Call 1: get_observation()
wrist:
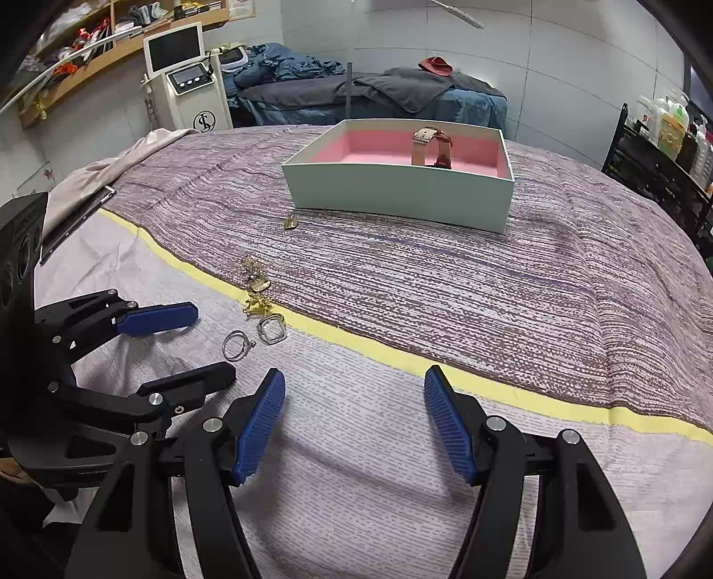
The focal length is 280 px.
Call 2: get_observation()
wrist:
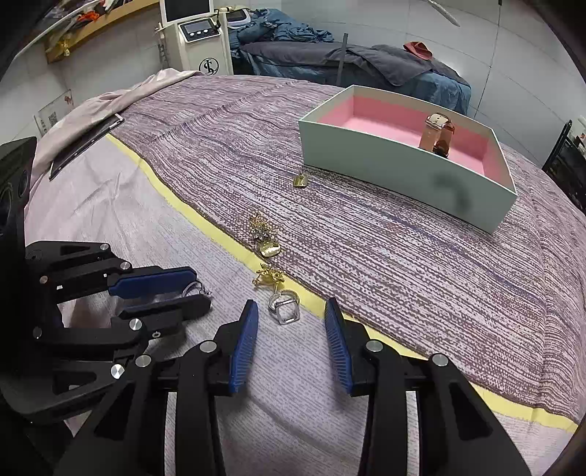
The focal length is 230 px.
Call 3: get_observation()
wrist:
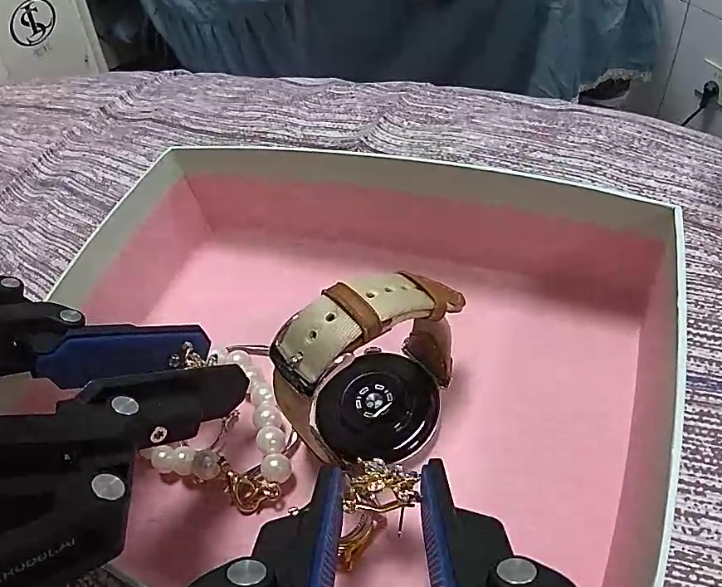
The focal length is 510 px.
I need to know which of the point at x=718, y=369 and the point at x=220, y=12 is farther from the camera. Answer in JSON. {"result": "point at x=220, y=12"}
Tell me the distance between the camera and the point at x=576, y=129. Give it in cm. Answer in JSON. {"result_cm": 24.5}
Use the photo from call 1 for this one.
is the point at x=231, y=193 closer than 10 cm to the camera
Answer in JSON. {"result": false}
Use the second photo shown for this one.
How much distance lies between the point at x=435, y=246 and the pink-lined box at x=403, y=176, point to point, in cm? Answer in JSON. {"result_cm": 6.2}
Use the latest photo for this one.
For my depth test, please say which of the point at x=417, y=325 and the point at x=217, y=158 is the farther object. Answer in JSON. {"result": "point at x=217, y=158"}
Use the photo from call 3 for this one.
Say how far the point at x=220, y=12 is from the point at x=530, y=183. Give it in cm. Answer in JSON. {"result_cm": 107.1}
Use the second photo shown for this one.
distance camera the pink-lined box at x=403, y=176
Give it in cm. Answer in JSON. {"result_cm": 16.0}
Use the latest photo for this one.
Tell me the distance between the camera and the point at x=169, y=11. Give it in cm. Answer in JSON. {"result_cm": 116.7}
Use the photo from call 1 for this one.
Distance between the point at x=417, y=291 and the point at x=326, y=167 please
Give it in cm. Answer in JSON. {"result_cm": 12.8}
